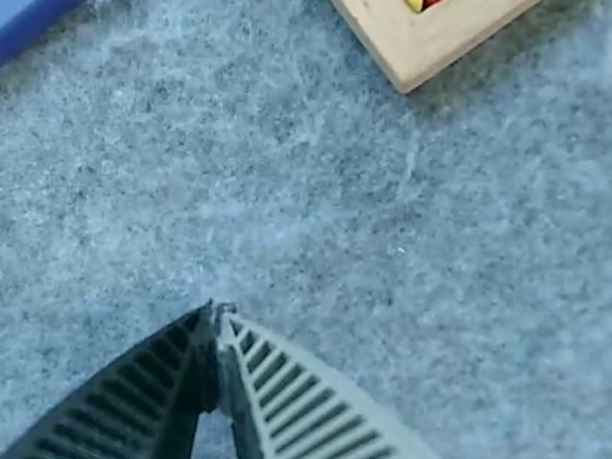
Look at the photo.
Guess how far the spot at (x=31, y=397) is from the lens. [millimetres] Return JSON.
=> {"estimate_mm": 135}
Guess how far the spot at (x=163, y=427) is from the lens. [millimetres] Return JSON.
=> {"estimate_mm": 96}
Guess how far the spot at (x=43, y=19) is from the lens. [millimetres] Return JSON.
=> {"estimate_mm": 132}
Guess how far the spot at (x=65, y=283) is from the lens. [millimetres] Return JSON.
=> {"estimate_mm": 135}
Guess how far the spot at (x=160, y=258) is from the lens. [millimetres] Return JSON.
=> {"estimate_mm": 133}
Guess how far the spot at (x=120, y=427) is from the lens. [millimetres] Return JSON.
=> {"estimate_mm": 94}
